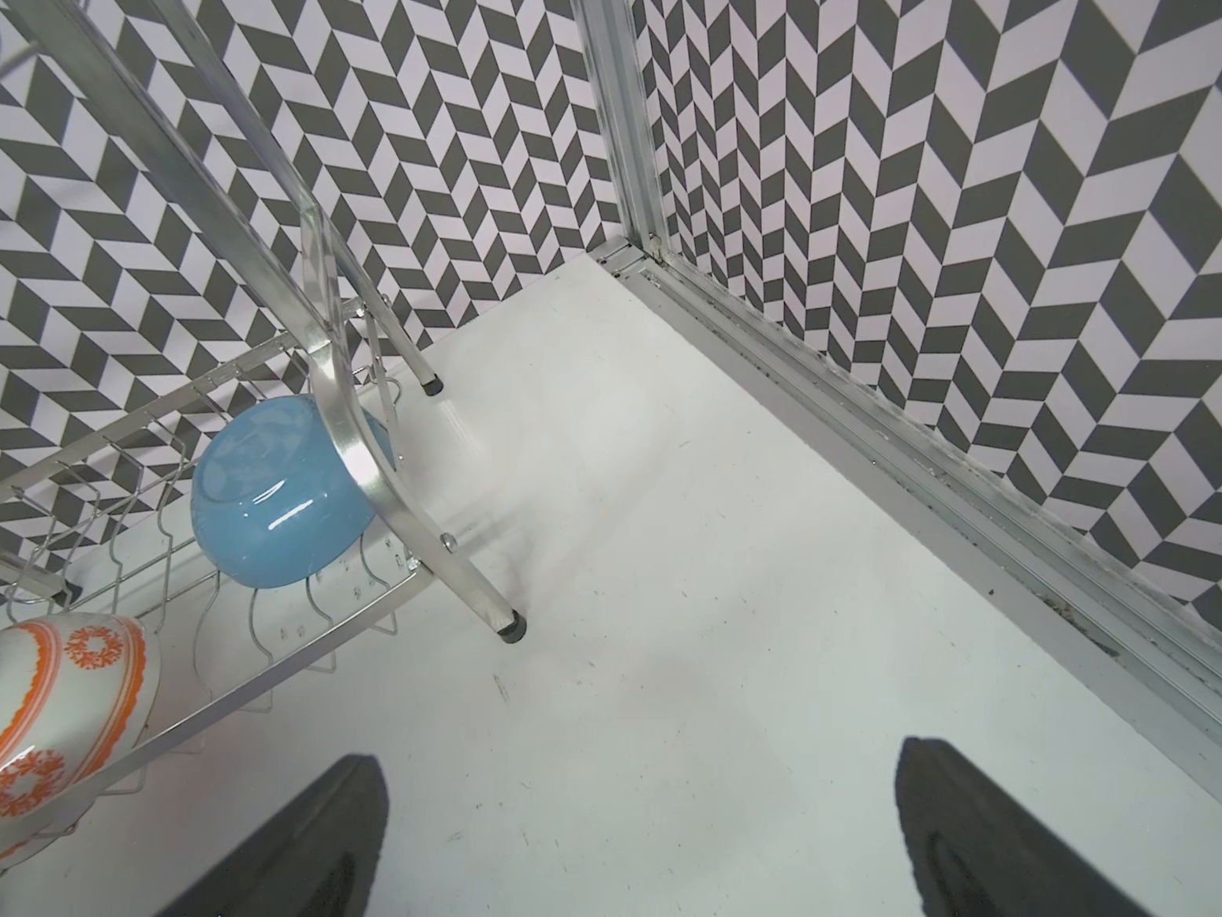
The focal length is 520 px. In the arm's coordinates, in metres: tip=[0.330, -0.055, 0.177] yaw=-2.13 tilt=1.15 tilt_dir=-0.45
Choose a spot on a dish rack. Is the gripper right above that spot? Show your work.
Dish rack: at (334, 363)
Going straight down, the gripper lands at: (707, 854)
Error right in the image ≈ -0.117 m
Error up in the image ≈ 0.140 m
Image right, in the arm's axes = (cos(yaw), sin(yaw)) = (cos(-2.13), sin(-2.13)) = (-0.531, -0.848)
Image up, in the arm's axes = (-sin(yaw), cos(yaw)) = (0.848, -0.531)
Move = error right × image right + error up × image up = -0.117 × (-0.531, -0.848) + 0.140 × (0.848, -0.531) = (0.181, 0.025) m
New position = tip + move = (0.330, -0.055) + (0.181, 0.025) = (0.511, -0.030) m
Distance to move = √(0.181² + 0.025²) = 0.183 m
Lined up (within 0.02 m)? 0.183 ≥ 0.02, so no
